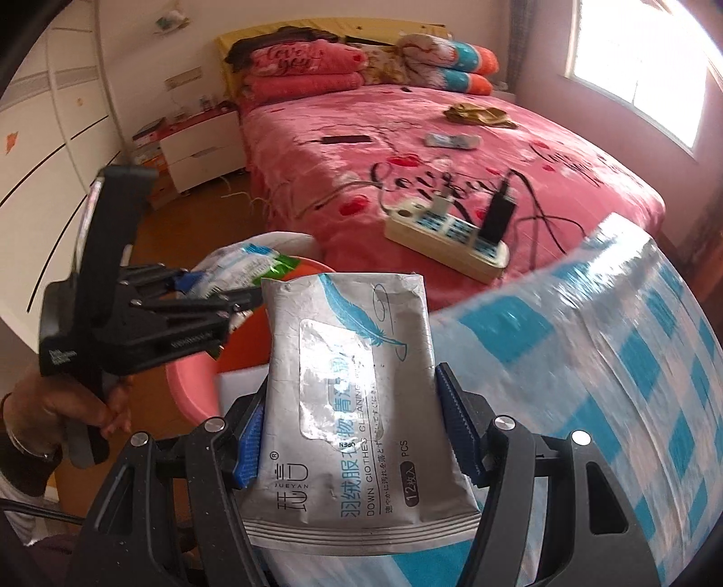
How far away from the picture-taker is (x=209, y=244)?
1.110 metres

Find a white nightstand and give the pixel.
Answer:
(203, 149)

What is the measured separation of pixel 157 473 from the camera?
0.174ft

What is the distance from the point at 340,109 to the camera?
97.8 cm

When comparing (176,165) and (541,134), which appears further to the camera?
(176,165)

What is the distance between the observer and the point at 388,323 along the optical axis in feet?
0.426

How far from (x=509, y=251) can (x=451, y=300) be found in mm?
141

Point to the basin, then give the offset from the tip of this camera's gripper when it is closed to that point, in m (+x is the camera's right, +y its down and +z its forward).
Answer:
[190,384], offset (-0.176, 0.050, 0.103)

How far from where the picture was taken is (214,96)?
131.5 centimetres

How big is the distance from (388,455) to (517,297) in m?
0.160

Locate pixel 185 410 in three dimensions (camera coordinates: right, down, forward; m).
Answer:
(-0.168, 0.106, 0.208)

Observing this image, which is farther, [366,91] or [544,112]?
[544,112]

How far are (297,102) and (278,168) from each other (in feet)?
2.609

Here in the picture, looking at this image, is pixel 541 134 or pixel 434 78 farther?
pixel 434 78

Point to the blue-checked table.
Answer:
[633, 361]

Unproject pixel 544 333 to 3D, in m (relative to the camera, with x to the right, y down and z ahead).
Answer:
(0.125, 0.024, 0.163)

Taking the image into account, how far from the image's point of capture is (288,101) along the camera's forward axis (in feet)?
3.802

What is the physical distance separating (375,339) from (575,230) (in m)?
0.508

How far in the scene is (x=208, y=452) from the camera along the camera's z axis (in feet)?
0.194

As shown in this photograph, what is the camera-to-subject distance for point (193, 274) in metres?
0.199
